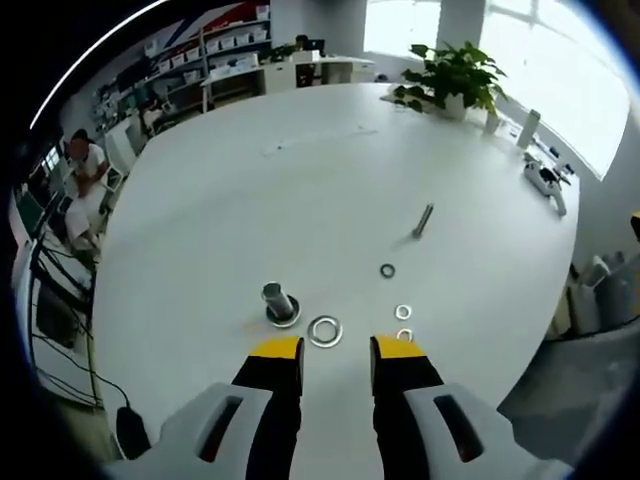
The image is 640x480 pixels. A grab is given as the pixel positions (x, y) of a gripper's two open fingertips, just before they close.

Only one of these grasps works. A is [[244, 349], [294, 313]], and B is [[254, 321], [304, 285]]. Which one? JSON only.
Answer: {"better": "B", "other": "slips"}

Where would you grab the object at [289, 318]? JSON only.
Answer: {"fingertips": [[260, 315], [299, 293]]}

